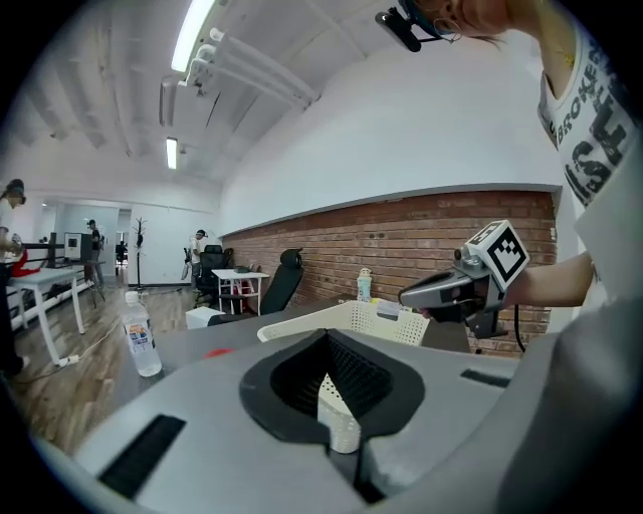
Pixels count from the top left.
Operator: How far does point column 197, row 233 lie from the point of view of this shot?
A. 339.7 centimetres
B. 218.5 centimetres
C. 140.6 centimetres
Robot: A.
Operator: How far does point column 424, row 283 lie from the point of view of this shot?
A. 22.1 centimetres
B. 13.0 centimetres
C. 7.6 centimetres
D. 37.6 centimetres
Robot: A.
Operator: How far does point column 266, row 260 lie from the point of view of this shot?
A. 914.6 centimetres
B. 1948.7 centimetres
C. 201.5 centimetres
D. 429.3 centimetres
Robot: C.
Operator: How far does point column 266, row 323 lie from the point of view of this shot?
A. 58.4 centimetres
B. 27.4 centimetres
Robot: A.
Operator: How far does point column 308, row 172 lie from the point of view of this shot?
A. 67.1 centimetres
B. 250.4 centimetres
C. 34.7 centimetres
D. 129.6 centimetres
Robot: D.
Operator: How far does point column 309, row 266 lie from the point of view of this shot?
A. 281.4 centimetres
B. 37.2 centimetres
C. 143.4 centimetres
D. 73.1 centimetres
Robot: C.
